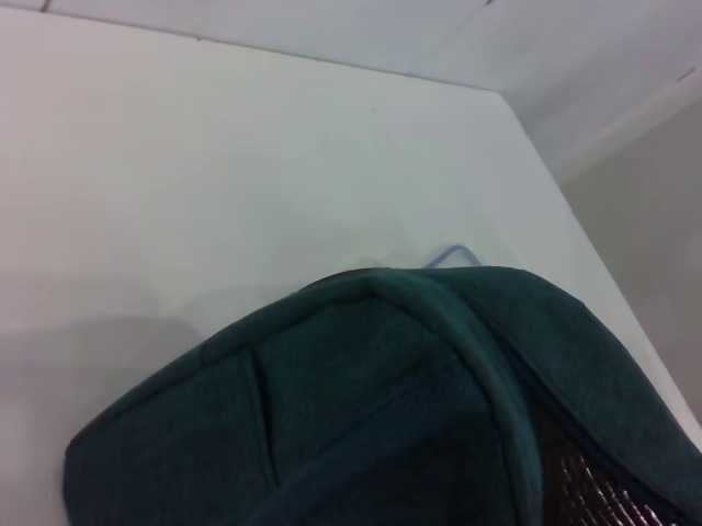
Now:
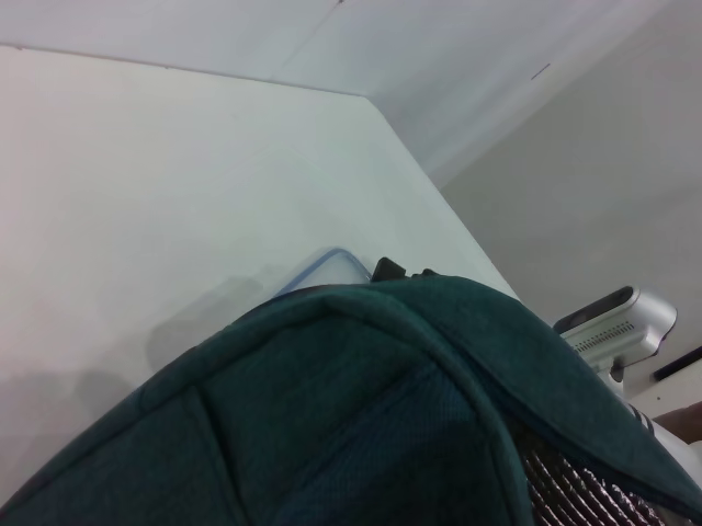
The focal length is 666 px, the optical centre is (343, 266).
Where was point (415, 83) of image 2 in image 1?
[551, 81]
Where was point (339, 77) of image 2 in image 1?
[476, 73]
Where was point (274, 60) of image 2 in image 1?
[416, 56]
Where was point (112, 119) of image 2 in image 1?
[268, 109]
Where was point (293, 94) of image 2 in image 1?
[429, 88]
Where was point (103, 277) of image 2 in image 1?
[252, 253]
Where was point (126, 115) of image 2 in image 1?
[280, 105]
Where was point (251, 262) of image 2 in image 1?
[376, 250]
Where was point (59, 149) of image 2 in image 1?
[224, 135]
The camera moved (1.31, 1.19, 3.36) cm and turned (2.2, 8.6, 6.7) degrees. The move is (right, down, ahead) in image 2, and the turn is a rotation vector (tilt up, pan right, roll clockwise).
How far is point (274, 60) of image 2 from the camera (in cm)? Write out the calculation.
In image 1: (416, 56)
Lens distortion: small
With the camera's turn undone = (416, 56) rotated by (-2.2, -8.6, -6.7) degrees = (293, 83)
Disparity in y = 83 − 60 = 23 px
Pixels from centre = 83 − 266 = -183 px
Depth = (focal length × move down − pixels from centre × move ahead) / disparity = (666 × 1.19 − (-183) × 3.36) / 23 = (792.54 − (-614.88)) / 23 = 1407.42 / 23 = 61.2 cm
